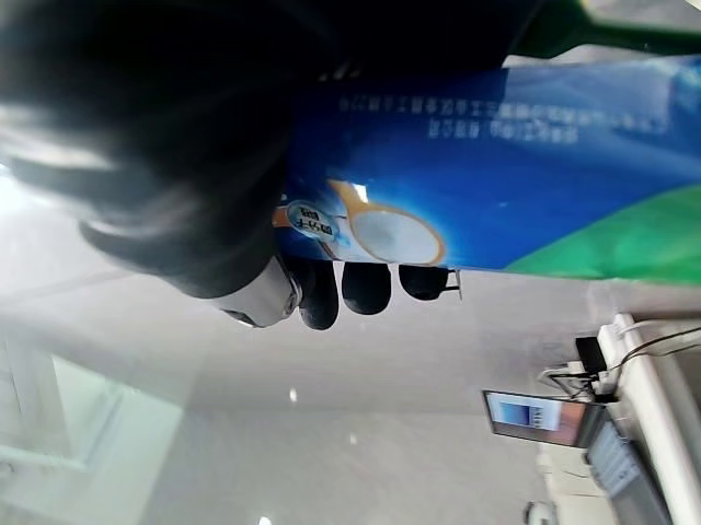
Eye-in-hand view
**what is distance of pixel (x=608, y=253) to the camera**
It's roughly 0.084m from the lens.

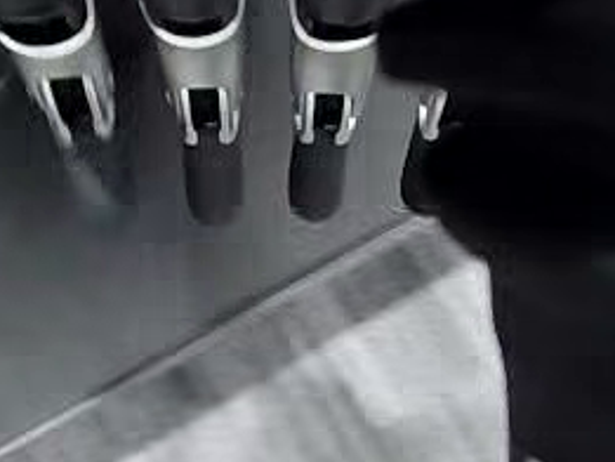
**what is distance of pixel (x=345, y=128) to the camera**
It's roughly 0.157m from the lens.

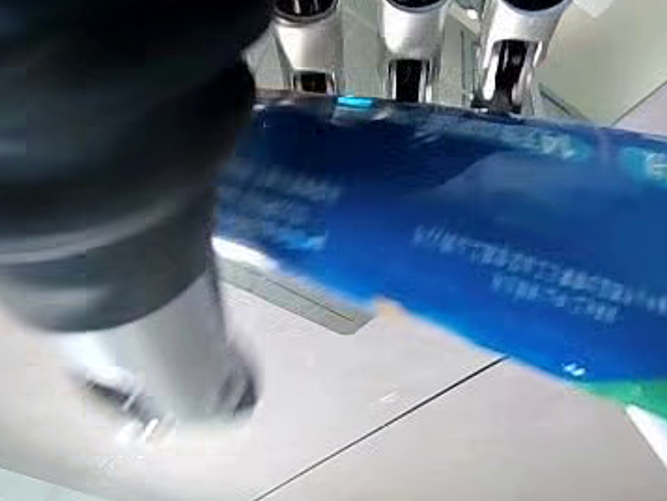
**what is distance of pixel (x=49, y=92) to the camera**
It's roughly 0.055m from the lens.

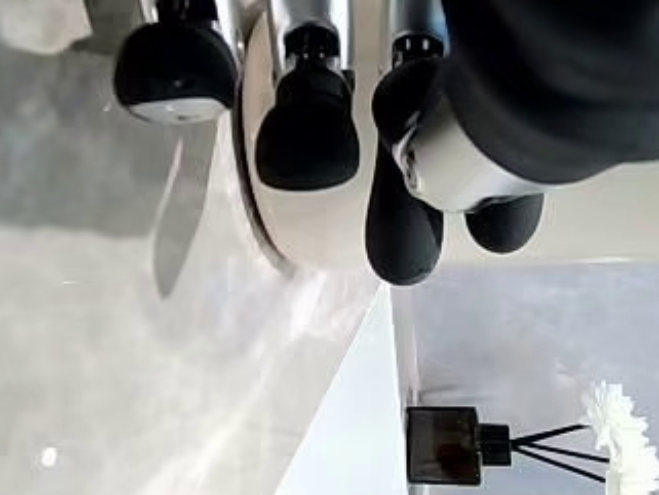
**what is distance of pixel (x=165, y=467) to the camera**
It's roughly 0.141m from the lens.

